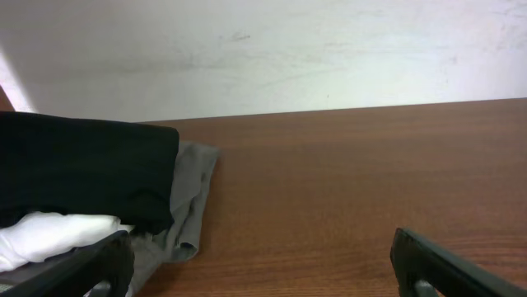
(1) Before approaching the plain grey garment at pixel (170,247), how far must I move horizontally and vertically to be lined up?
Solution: In the plane at right angles to the fingers, the tool must move to align with the plain grey garment at pixel (170,247) by 0.097 m left and 0.142 m down.
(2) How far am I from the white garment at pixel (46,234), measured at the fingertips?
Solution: The Euclidean distance from the gripper fingertips to the white garment at pixel (46,234) is 0.247 m.
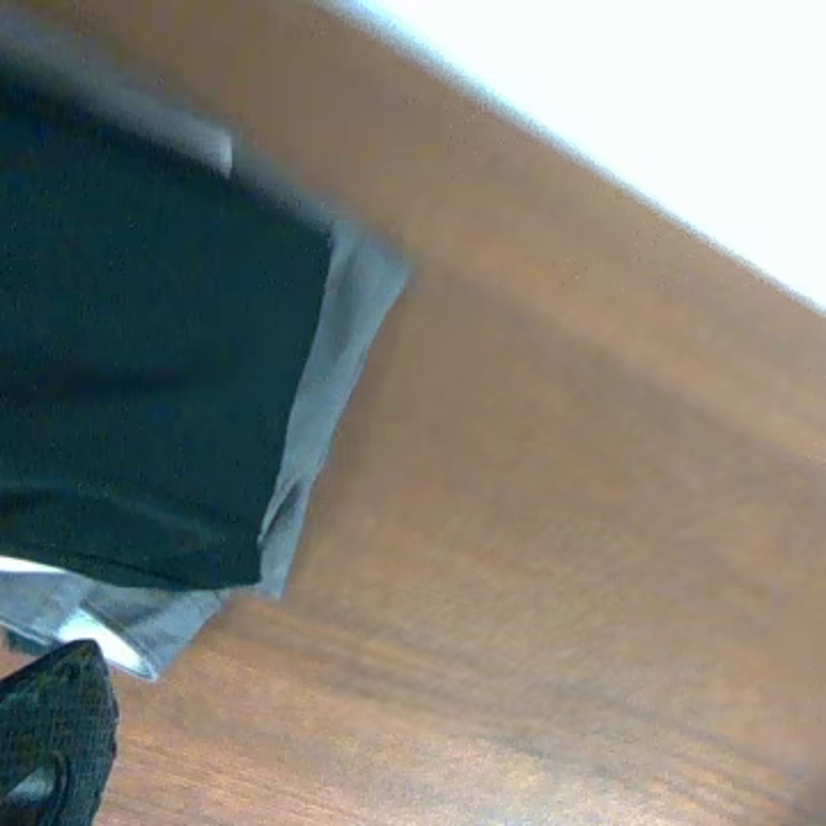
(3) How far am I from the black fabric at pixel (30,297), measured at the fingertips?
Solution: The Euclidean distance from the gripper fingertips to the black fabric at pixel (30,297) is 0.296 m.
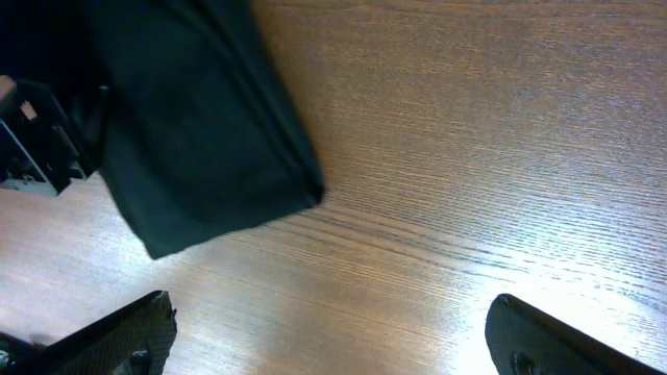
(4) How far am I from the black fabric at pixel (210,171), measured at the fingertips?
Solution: The Euclidean distance from the gripper fingertips to the black fabric at pixel (210,171) is 0.219 m.
